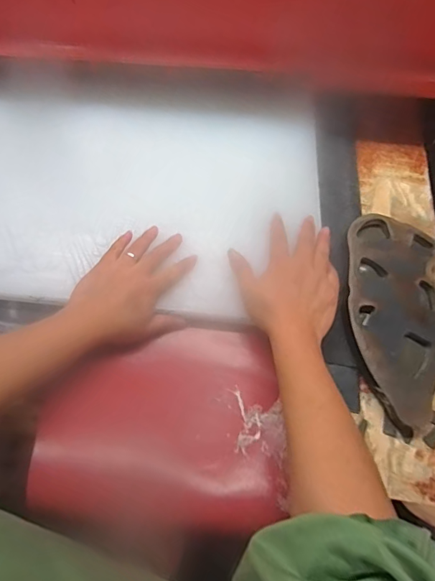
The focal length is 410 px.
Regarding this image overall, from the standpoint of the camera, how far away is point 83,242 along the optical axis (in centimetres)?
50.4

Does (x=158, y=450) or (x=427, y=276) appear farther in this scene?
(x=427, y=276)

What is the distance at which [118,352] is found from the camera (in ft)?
1.57

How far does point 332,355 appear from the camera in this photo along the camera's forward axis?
1.719 feet

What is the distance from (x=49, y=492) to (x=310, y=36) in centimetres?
57.8

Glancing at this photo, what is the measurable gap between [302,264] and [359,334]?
10.2 cm

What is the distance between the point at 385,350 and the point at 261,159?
28.0 cm

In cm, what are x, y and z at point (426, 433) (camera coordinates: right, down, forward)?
(22.3, 15.0, 51.0)

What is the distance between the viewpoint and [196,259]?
1.671 ft

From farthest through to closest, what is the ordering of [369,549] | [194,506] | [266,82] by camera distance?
[266,82] → [194,506] → [369,549]

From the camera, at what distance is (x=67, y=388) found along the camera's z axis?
0.44 metres

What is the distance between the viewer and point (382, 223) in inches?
22.15

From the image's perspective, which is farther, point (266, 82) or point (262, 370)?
point (266, 82)

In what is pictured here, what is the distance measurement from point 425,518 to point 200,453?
670 mm

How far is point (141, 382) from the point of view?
462 millimetres

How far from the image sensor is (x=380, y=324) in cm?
51.5

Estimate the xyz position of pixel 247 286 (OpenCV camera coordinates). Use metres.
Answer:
(0.030, -0.008, 0.470)

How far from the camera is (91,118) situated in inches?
22.13

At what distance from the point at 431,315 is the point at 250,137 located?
317 mm

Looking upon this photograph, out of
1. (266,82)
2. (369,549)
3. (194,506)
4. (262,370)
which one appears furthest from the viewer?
(266,82)

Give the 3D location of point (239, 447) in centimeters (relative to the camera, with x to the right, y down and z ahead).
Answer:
(1.8, 15.2, 44.0)

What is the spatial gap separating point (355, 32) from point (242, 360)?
408 mm
